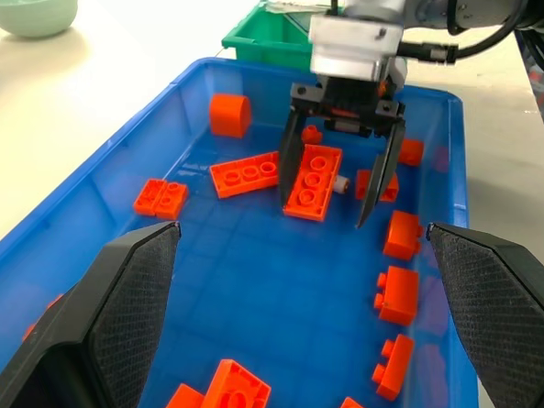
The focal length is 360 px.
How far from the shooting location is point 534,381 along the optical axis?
6.1cm

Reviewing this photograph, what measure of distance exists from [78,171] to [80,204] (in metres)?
0.021

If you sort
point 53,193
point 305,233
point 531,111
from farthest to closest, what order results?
point 531,111, point 305,233, point 53,193

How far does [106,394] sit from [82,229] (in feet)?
0.631

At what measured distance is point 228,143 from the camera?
13.17 inches

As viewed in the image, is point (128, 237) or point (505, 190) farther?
point (505, 190)

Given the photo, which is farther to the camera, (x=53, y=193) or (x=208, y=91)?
(x=208, y=91)

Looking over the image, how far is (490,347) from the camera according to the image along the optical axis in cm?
7.4

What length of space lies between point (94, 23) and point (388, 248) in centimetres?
58.1

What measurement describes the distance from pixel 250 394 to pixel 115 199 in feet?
0.520

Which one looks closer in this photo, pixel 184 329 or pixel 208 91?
pixel 184 329

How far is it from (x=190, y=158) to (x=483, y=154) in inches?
10.66

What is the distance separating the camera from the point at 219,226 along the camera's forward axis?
0.880 feet

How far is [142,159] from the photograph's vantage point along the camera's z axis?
27.2cm

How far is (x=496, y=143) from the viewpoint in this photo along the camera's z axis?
1.141 ft

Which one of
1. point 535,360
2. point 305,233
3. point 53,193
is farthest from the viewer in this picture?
point 305,233

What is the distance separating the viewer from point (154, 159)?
0.940 feet

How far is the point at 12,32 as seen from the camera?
0.506m

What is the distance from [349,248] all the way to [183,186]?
0.437 feet

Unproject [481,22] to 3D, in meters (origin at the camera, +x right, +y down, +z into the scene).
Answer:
(0.148, -0.129, 0.254)

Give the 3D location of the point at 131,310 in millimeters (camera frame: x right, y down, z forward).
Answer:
(-27, 21, 70)

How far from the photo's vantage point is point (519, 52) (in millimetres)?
499

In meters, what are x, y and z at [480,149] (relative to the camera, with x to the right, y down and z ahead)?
(0.197, -0.051, 0.339)
